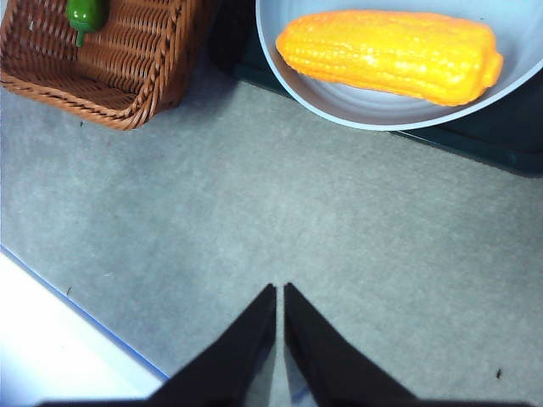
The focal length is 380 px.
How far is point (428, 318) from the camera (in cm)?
23.4
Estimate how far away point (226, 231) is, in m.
0.296
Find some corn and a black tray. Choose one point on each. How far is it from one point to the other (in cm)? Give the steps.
Corn: pixel (442, 59), depth ≈ 19.8 cm
Black tray: pixel (501, 136), depth ≈ 22.6 cm
Offset in the image plane ≈ 5.8 cm
Depth offset = 22.6 - 19.8 = 2.8 cm
Straight-line distance = sqrt(offset in the image plane^2 + depth offset^2) = sqrt(5.8^2 + 2.8^2) = 6.4 cm
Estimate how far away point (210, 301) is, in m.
0.296
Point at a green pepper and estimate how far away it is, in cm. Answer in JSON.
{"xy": [87, 14], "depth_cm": 33.6}
